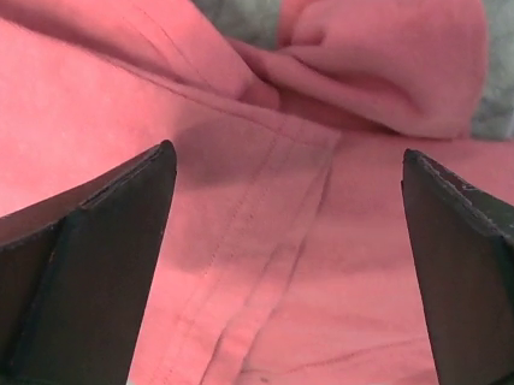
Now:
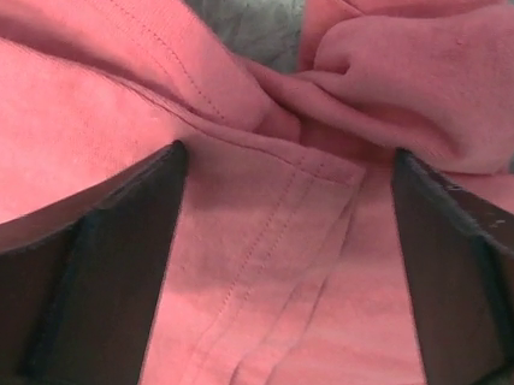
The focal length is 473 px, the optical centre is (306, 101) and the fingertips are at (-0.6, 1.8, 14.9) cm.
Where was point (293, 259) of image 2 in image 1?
[273, 220]
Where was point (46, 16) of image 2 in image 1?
out of view
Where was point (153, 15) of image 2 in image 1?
out of view
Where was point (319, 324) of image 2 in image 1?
[298, 284]
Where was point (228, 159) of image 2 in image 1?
[214, 126]
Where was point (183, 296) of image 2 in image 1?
[169, 263]
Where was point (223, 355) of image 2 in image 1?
[208, 322]
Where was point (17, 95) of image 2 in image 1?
[8, 71]
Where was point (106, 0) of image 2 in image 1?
out of view
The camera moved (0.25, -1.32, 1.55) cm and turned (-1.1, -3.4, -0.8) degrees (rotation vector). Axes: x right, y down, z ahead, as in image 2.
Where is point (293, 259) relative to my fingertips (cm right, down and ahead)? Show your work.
In image 1: (273, 220)
Lens distortion: small
Corrected for the turn = (273, 220) rotated by (1.1, 3.4, 0.8) degrees = (300, 210)
Shift in y = 210 − 259 = -49 px
Pixels from centre = 210 − 101 = 109 px
Depth = (focal length × move down − pixels from centre × move ahead) / shift = (473 × (-1.32) − 109 × 1.55) / (-49) = (-624.36 − 168.95) / (-49) = -793.31 / (-49) = 16.2 cm
Right of the camera = (x − centre x) × depth / focal length = (293 − 306) × 16.2 / 473 = -0.4 cm
Down from the camera = (y − centre y) × depth / focal length = (259 − 101) × 16.2 / 473 = 5.4 cm
Offset = (right, down, depth) − fingertips = (-0.4, 5.4, 16.2) − (-0.6, 1.8, 14.9) = (0.2, 3.6, 1.3) cm
If I closed now, would that point be between the fingertips? no
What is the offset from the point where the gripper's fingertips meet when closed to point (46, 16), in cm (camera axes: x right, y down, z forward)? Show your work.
In image 1: out of view, so can't triangulate
Depth by eye ≈ 14.2 cm
Right of the camera = (x − centre x) × depth / focal length = (46 − 306) × 14.2 / 473 = -7.8 cm
Down from the camera = (y − centre y) × depth / focal length = (16 − 101) × 14.2 / 473 = -2.6 cm
Offset = (right, down, depth) − fingertips = (-7.8, -2.6, 14.2) − (-0.6, 1.8, 14.9) = (-7.2, -4.4, -0.7) cm
If I closed now, would that point be between the fingertips? no
